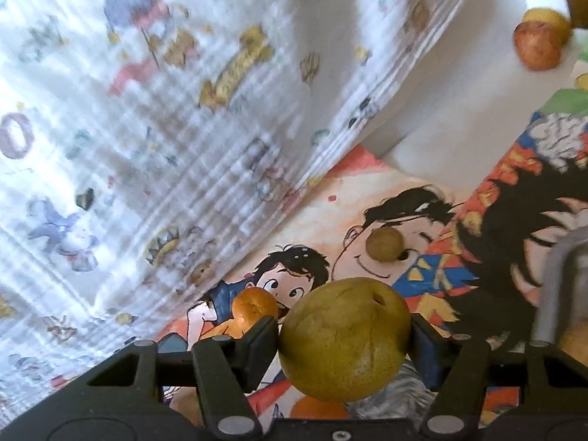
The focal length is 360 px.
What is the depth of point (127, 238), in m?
0.24
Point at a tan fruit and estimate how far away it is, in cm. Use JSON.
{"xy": [344, 337], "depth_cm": 11.4}
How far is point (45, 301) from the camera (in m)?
0.22
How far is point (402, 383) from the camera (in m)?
0.20
